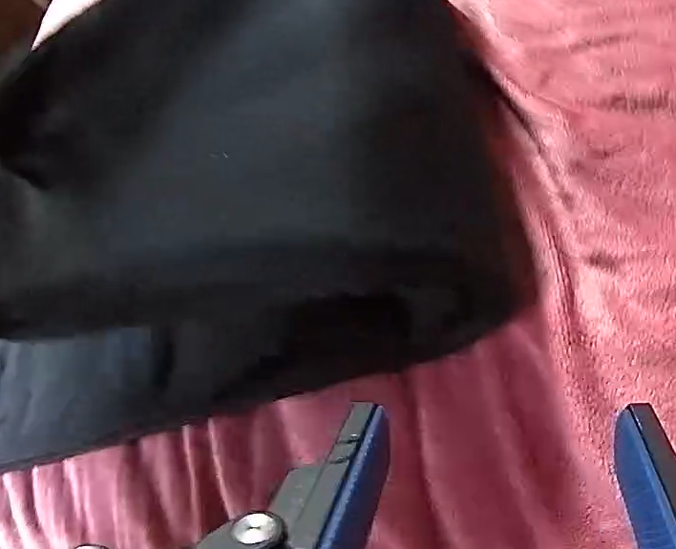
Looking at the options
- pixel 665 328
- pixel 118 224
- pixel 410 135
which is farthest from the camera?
pixel 118 224

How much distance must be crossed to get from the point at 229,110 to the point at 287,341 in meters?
0.07

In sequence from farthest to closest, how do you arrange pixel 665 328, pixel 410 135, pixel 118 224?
pixel 118 224 → pixel 410 135 → pixel 665 328

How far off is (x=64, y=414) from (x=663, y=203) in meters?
0.26

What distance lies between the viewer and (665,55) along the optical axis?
13.7 cm

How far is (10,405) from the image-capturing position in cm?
29.6

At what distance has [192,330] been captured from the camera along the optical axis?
218 millimetres

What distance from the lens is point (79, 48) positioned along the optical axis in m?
0.21

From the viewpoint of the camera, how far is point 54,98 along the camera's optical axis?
21.3 cm

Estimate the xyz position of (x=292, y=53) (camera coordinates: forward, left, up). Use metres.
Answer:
(0.164, 0.016, 0.063)

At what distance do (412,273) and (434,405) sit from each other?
0.127 ft

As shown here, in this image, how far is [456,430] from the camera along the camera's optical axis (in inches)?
5.86

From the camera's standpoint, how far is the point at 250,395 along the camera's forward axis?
190mm

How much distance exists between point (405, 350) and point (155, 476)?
0.380 feet

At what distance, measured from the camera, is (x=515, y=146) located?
0.16m

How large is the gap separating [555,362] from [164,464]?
0.490 feet

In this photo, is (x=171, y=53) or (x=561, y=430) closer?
(x=561, y=430)

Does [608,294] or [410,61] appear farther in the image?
[410,61]

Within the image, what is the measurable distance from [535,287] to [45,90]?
0.20 metres

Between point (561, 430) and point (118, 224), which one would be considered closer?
point (561, 430)

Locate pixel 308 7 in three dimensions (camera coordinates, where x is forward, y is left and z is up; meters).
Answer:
(0.166, 0.012, 0.080)

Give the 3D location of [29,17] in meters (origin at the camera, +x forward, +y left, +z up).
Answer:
(1.856, 1.230, 0.914)

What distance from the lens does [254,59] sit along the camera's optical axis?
172 millimetres
